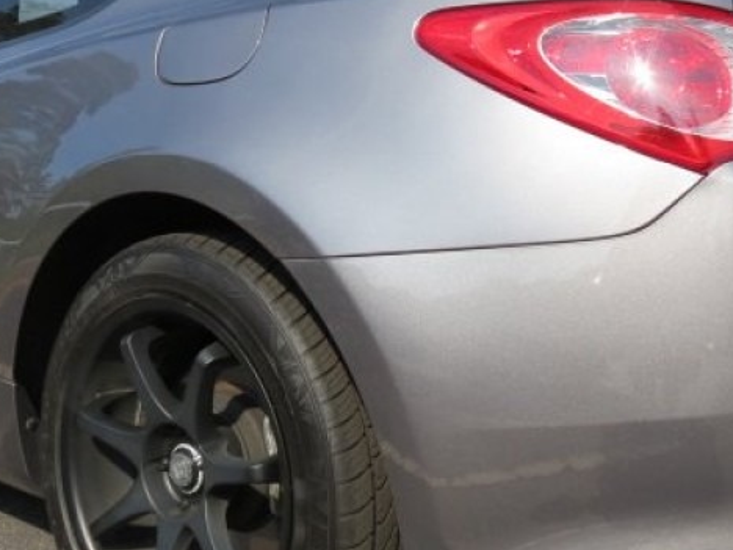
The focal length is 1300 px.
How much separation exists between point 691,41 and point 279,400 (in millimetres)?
805

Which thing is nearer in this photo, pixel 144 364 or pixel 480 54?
pixel 480 54

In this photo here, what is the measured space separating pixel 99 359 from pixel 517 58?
96 centimetres

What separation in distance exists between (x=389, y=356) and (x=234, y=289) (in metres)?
0.30

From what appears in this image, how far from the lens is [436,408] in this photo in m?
1.85

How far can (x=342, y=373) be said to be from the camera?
1964mm

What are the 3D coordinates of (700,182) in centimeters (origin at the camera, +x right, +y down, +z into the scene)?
(45, -13, 177)

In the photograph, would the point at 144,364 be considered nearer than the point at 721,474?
No

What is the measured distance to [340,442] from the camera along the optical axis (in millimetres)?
1943

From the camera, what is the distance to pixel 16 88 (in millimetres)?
2546

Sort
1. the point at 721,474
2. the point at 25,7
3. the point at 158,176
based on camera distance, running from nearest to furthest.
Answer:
the point at 721,474, the point at 158,176, the point at 25,7

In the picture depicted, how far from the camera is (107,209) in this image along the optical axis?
2308 millimetres

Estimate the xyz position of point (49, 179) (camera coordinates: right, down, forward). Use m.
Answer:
(-0.59, -0.18, 2.38)

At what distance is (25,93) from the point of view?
2.52m

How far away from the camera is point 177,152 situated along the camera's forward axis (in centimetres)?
213

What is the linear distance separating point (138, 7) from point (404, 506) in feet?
3.66

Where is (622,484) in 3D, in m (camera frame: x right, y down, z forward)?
(0.34, 0.28, 1.80)

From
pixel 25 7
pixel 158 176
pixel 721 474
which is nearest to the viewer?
pixel 721 474

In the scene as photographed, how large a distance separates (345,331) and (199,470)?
0.47m

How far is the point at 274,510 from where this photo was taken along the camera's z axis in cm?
226

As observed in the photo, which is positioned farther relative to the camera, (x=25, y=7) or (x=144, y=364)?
(x=25, y=7)

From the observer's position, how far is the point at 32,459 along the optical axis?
8.46ft

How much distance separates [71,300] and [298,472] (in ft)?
2.47
